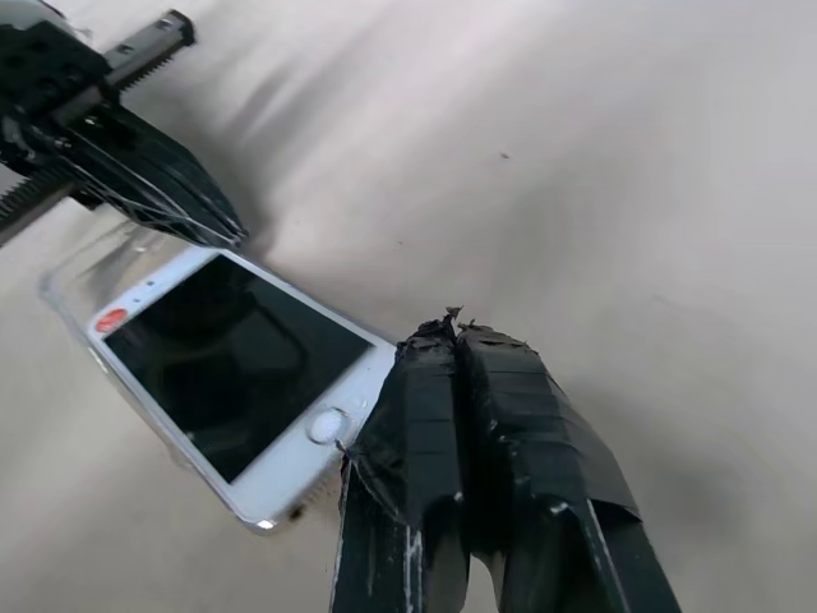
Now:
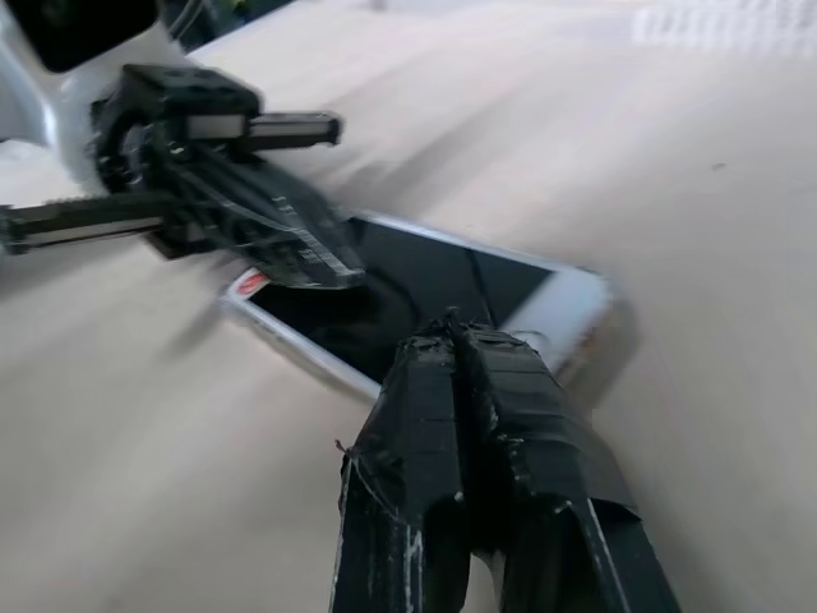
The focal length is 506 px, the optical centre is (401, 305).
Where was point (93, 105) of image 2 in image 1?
out of view
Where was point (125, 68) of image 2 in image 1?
out of view
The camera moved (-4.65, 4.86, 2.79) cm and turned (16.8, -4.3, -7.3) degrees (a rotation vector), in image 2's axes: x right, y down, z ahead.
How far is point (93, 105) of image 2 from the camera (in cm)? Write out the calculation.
Same point in image 1: out of view, so can't triangulate
Depth by eye ≈ 15.3 cm
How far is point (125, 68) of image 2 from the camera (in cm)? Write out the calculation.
Same point in image 1: out of view, so can't triangulate
Depth by eye ≈ 14.7 cm
